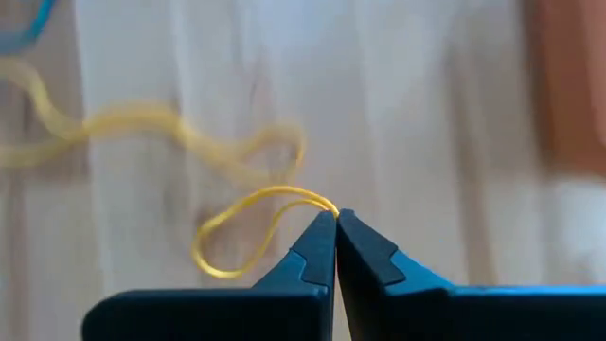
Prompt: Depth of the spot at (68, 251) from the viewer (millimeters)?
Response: 139 mm.

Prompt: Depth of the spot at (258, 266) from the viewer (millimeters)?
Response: 148 mm.

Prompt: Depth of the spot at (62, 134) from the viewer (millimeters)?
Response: 140 mm.

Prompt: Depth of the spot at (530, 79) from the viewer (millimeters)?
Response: 163 mm.

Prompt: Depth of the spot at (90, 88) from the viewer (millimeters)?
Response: 141 mm.

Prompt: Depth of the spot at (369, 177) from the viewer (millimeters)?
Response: 154 mm.

